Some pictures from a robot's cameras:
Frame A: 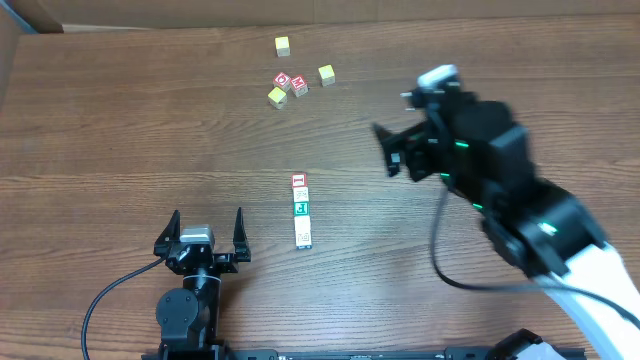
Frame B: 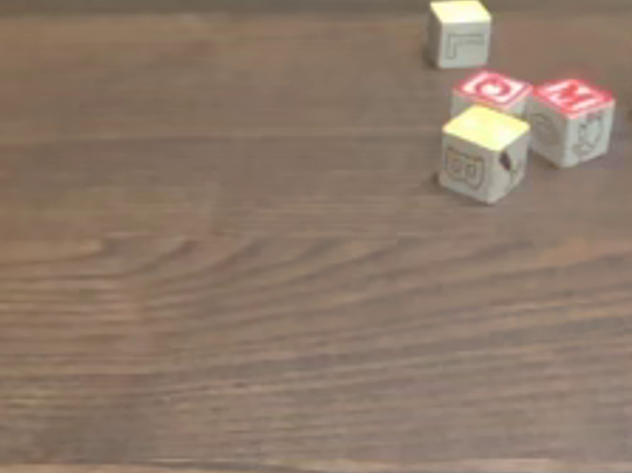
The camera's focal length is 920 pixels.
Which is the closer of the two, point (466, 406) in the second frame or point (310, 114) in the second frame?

Point (466, 406) in the second frame.

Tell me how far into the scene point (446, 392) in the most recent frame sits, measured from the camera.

Approx. 0.334 meters.

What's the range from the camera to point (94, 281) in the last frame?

Approx. 0.380 meters.

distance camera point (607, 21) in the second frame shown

Approx. 0.593 meters.

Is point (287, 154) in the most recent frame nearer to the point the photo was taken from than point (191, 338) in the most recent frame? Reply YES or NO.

NO.

